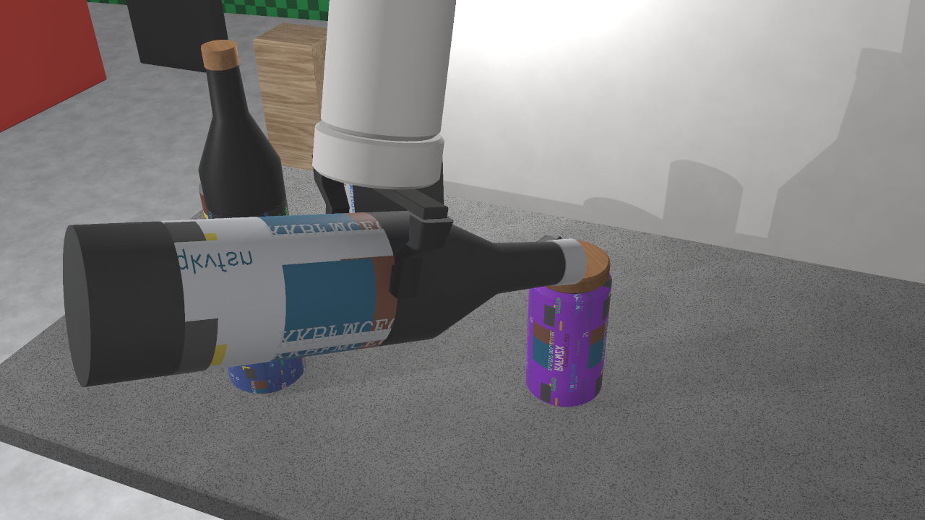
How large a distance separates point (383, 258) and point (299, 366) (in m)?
0.397

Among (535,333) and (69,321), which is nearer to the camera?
(69,321)

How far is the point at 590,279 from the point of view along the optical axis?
2.301ft

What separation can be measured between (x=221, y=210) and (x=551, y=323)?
12.60 inches

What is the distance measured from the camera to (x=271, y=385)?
79.0 centimetres

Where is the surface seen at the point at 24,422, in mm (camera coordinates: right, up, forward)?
(-403, -149, 775)

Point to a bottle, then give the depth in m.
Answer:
[274,289], 0.407 m

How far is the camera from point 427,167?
434 millimetres

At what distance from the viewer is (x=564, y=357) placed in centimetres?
74.0

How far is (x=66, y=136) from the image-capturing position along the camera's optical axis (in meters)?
2.829

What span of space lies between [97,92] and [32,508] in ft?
6.714

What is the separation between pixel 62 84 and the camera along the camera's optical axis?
3.066 metres

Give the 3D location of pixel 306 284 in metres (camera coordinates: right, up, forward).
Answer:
(-0.077, -0.012, 0.416)

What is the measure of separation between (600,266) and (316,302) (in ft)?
1.155

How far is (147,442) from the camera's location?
75.1 cm

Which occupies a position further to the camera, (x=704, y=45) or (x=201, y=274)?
(x=704, y=45)

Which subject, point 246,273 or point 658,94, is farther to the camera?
point 658,94

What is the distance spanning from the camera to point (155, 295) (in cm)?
37.7
